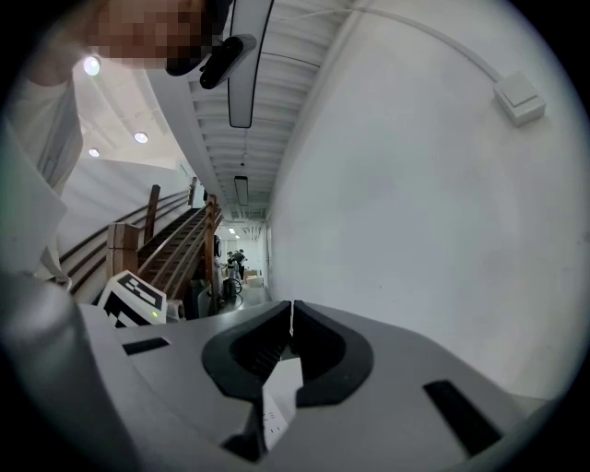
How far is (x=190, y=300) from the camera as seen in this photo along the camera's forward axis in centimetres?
166.4

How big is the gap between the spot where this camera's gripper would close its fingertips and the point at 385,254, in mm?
430

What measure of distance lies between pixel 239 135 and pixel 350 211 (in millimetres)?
1773

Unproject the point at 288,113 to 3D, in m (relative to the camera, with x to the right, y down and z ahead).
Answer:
(-0.074, -1.328, 1.257)

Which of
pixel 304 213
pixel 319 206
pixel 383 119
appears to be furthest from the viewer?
pixel 304 213

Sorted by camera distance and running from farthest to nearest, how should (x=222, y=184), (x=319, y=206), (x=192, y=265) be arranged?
(x=222, y=184) > (x=192, y=265) > (x=319, y=206)

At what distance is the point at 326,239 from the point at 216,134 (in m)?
1.87

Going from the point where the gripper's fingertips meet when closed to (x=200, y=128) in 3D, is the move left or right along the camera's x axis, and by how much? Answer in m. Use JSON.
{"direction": "left", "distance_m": 1.133}

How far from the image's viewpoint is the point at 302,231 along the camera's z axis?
1.20 meters

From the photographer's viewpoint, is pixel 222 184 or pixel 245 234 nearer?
pixel 222 184

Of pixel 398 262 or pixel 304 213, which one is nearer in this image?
pixel 398 262

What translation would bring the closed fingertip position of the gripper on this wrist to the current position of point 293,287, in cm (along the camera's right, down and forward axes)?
(-0.6, 54.1, 138.1)

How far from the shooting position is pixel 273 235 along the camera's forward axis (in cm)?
292.0

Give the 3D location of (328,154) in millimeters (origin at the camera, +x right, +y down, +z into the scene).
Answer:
(201, -472, 749)

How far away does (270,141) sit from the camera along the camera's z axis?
1687mm

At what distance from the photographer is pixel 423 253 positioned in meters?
0.28

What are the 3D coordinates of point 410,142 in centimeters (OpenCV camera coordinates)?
(33.5, -26.5, 28.8)

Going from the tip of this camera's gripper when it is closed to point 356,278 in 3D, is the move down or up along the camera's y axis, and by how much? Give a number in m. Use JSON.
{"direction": "down", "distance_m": 0.138}

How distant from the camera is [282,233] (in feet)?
6.60

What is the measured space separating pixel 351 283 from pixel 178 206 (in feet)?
18.38

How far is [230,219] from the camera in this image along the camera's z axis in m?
5.05

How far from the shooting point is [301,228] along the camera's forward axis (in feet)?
4.00

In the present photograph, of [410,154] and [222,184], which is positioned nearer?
[410,154]

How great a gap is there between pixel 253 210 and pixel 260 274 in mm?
2567

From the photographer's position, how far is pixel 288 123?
1.40m

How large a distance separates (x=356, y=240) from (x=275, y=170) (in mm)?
2311

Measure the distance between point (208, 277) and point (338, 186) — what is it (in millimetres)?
3067
